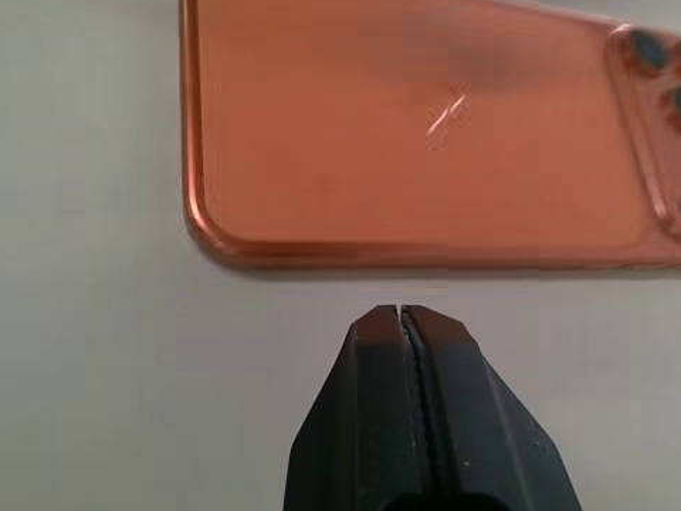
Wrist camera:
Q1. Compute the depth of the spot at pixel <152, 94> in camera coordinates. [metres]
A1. 0.143 m

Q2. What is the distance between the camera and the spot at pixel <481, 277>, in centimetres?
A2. 15.4 cm

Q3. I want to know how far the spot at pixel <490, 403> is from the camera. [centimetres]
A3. 6.6 cm

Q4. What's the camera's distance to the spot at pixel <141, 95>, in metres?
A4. 0.142 m

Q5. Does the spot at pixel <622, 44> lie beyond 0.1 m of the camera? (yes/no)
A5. yes

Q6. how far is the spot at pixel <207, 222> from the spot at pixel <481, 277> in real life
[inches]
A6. 2.9 in

